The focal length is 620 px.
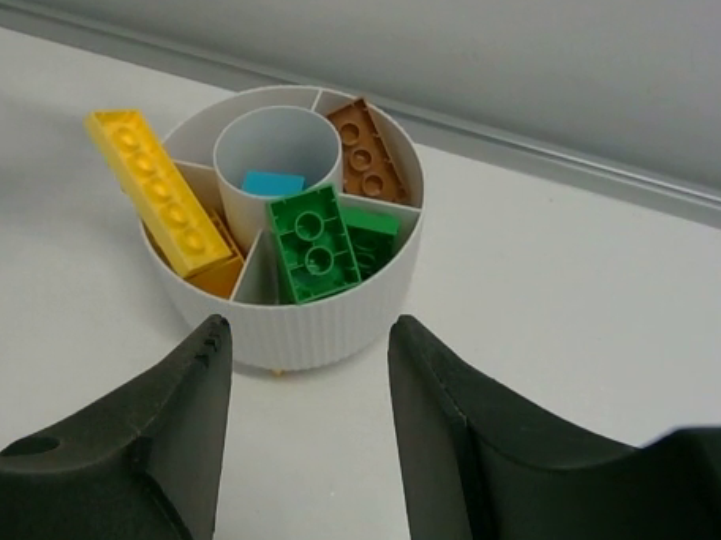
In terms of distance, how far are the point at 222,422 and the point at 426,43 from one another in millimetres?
421

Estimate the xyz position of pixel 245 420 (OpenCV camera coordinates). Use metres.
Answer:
(-0.064, 0.084, 0.346)

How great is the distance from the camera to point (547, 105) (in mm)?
489

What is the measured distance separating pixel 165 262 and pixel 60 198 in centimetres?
17.8

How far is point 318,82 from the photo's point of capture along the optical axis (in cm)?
52.7

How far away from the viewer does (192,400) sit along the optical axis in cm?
9.8

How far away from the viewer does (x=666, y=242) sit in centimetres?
41.9

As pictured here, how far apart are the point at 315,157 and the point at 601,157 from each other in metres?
0.28

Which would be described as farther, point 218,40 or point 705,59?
point 218,40

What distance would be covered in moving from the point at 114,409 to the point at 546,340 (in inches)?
12.74

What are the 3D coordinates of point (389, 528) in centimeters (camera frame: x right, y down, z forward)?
(1.4, 12.9, 31.9)

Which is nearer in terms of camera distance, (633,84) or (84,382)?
(84,382)

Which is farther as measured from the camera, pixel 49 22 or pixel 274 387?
pixel 49 22

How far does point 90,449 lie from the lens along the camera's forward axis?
0.07 metres

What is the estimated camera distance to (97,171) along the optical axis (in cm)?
44.4

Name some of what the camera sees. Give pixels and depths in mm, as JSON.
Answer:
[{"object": "orange brick", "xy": [370, 153], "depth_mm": 349}, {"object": "metal rail", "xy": [595, 169], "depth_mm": 480}, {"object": "yellow brick", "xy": [155, 188], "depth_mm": 305}]

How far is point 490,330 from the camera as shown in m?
0.38

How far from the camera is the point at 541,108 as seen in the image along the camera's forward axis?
0.49 m
